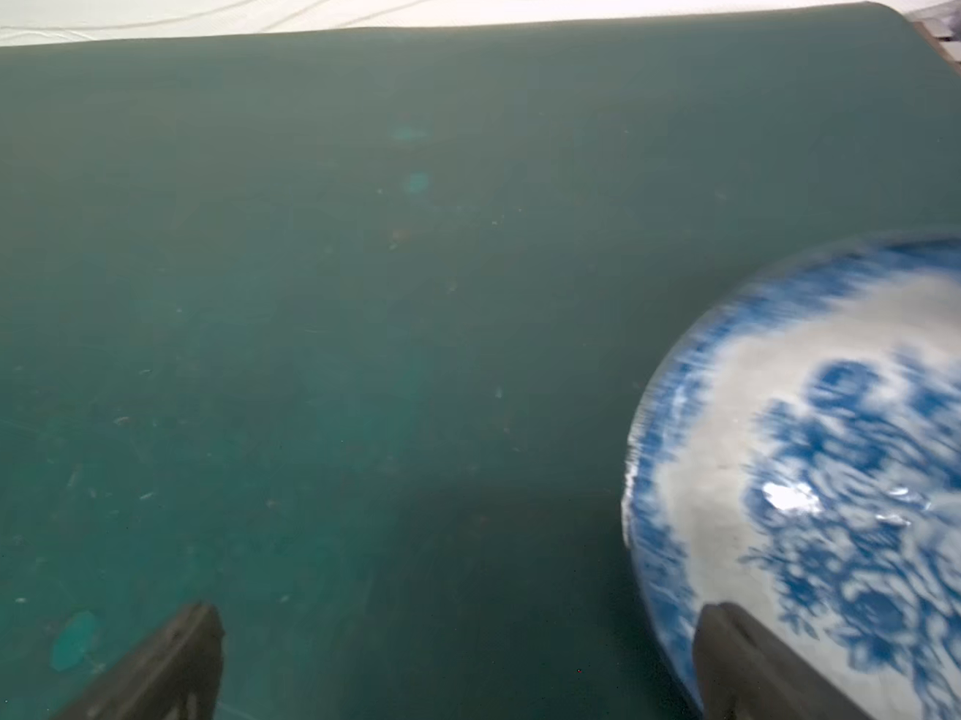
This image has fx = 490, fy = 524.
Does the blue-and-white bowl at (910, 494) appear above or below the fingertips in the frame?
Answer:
above
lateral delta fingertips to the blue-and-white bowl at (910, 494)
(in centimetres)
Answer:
right: 12.9
